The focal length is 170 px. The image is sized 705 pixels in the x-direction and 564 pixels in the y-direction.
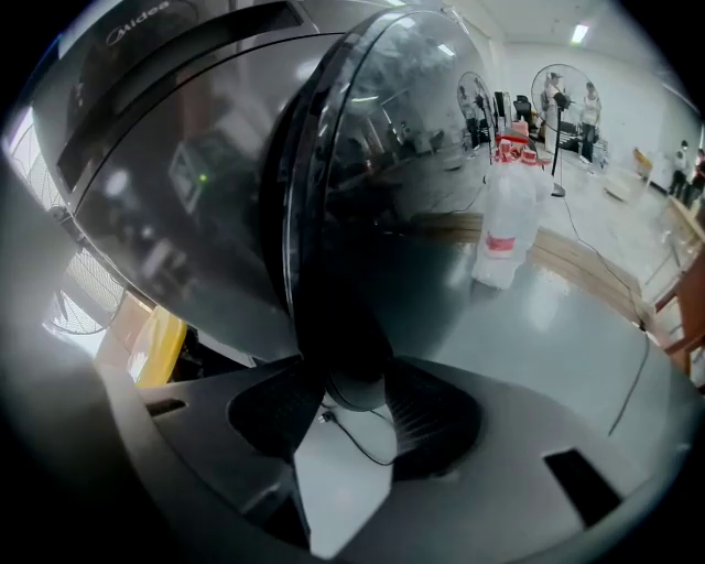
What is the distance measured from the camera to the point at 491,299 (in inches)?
23.96

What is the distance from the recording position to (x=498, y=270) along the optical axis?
0.557 meters

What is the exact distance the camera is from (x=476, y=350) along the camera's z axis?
0.514m

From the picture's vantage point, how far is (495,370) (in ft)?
1.460

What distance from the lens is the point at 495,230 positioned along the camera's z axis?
0.457m

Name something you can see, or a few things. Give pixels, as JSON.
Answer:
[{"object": "door", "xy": [375, 165]}]

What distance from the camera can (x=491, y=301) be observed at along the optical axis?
60.4 cm

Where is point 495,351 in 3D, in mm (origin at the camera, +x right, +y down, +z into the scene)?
(518, 281, 482)

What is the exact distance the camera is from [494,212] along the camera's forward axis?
1.343ft

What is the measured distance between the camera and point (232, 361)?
0.395 meters
